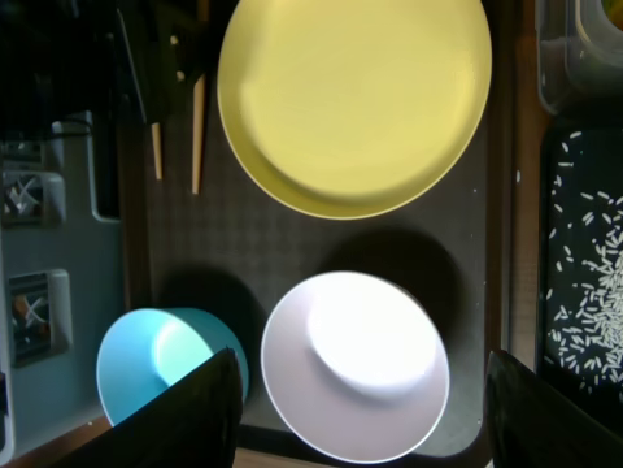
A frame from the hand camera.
1. Is the claim 'the dish rack at <34, 268> is not on the left side of the photo' correct?
no
2. Would the light blue bowl at <158, 342> have to move rightward in the picture to reach its centre?
yes
3. Which side edge of the image, left or right, would the dish rack at <34, 268> reach if pushed sideways along the longest route out?
right
